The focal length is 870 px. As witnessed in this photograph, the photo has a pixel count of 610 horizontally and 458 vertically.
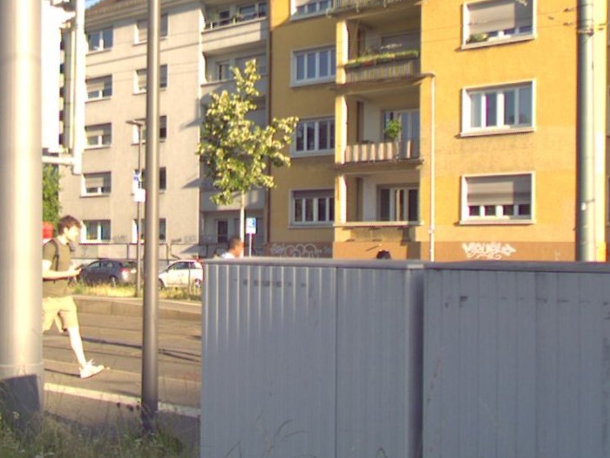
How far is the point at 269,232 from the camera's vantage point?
4344 centimetres

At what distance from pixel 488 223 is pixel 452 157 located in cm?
292

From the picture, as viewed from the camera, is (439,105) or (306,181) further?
(306,181)

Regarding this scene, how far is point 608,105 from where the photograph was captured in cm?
3600

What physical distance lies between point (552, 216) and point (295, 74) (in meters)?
14.8

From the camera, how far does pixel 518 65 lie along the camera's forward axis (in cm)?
3477

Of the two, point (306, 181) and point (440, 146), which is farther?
point (306, 181)

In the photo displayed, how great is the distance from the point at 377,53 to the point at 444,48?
4.83 meters

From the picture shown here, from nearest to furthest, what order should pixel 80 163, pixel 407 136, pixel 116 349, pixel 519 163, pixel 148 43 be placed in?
pixel 148 43 → pixel 116 349 → pixel 519 163 → pixel 407 136 → pixel 80 163

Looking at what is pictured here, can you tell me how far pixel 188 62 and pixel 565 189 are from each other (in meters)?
21.1

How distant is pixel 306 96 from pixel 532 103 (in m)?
11.6

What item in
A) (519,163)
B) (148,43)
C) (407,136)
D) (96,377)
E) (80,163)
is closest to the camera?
(148,43)

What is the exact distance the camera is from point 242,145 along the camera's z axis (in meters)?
22.0

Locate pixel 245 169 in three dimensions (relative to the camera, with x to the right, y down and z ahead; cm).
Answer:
(-159, -149, 2286)

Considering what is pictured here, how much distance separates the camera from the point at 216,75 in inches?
1849

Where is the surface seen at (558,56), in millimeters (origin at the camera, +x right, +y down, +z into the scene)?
(8929, -6082, 34073)

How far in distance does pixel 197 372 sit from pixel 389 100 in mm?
31279

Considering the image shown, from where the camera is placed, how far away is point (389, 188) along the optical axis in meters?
40.2

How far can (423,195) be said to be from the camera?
36603mm

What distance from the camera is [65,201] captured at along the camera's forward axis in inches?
2008

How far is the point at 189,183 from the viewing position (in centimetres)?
4598

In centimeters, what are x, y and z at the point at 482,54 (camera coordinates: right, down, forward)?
(659, -651, 3551)

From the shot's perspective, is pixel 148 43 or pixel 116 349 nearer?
pixel 148 43
